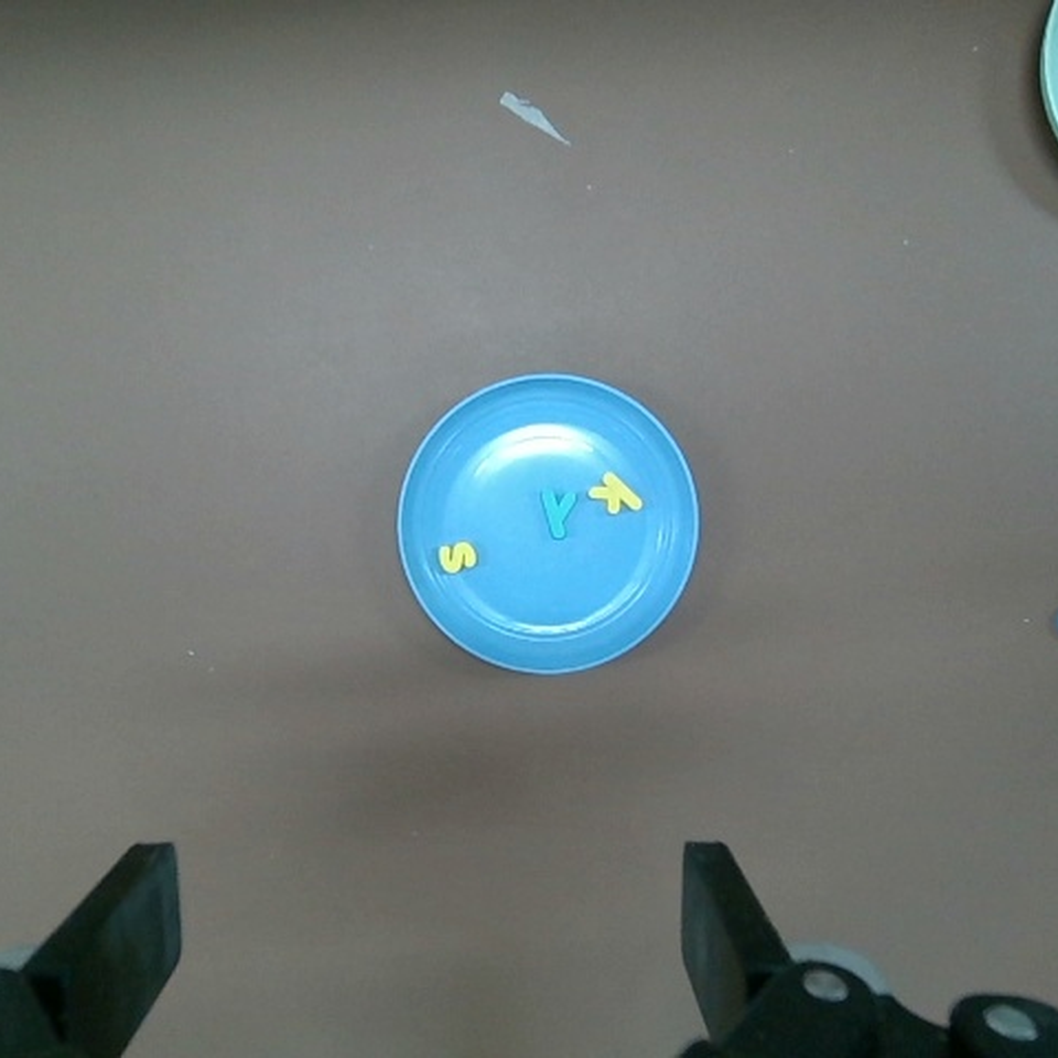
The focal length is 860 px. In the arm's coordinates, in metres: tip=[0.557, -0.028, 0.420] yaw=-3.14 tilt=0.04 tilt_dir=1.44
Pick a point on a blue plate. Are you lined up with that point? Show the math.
Blue plate: at (547, 512)
Going straight down, the gripper lands at: (475, 554)
Offset right in the image ~ 0.049 m
Offset up in the image ~ 0.028 m
Image right, in the arm's axes = (cos(yaw), sin(yaw)) = (cos(-3.14), sin(-3.14)) = (-1.000, -0.002)
Image up, in the arm's axes = (-sin(yaw), cos(yaw)) = (0.002, -1.000)
Move = offset right * image right + offset up * image up = 0.049 * (-1.000, -0.002) + 0.028 * (0.002, -1.000) = (-0.049, -0.028) m
Goal = tip + move = (0.557, -0.028) + (-0.049, -0.028) = (0.508, -0.056) m
Distance to move = sqrt((-0.049)**2 + (-0.028)**2) = 0.056 m
Lined up (within 0.02 m)? 0.056 >= 0.02, so no
